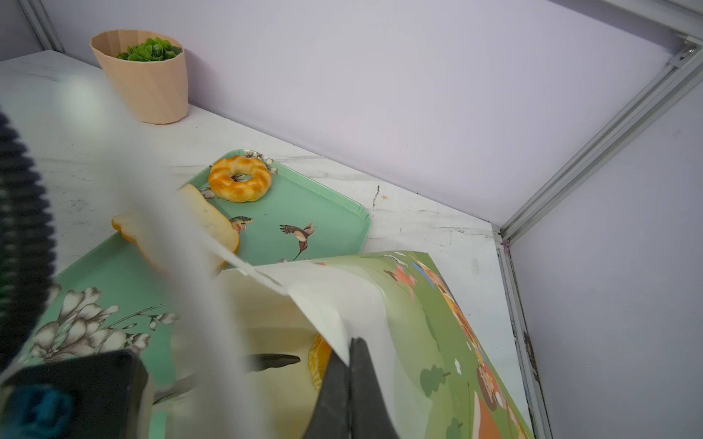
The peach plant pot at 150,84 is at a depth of 43.8 cm.
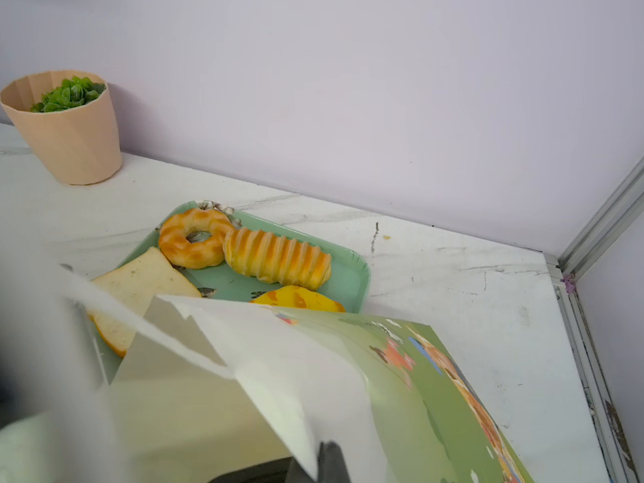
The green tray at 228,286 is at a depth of 44.9 cm.
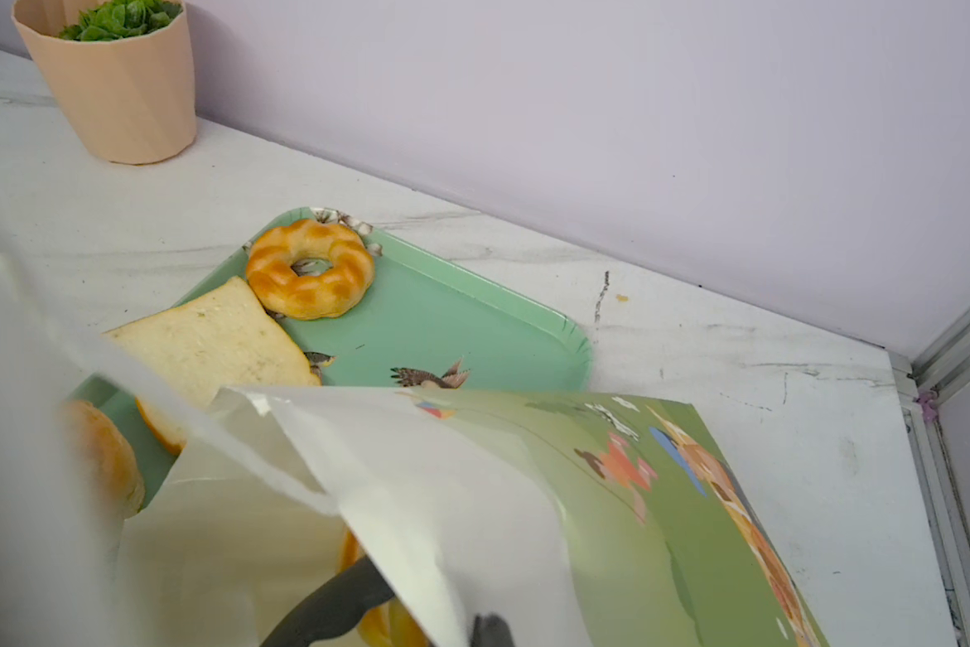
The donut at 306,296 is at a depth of 44.1 cm.
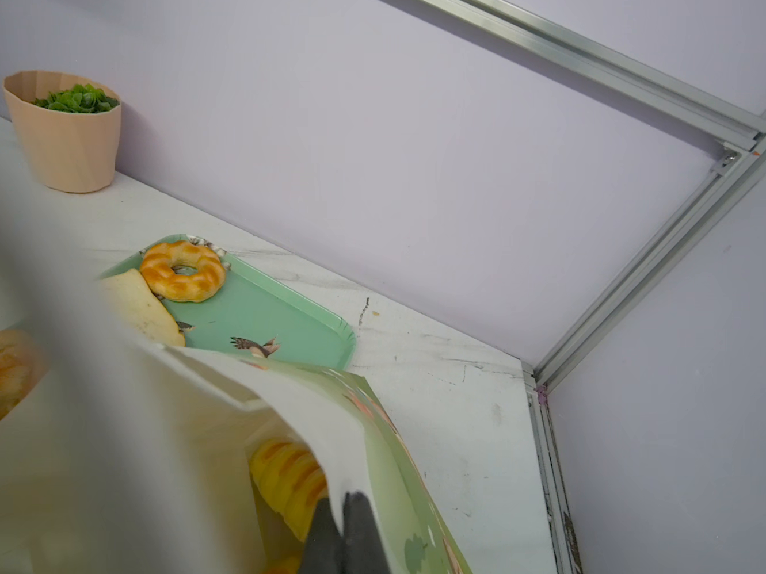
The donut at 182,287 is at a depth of 47.9 cm.
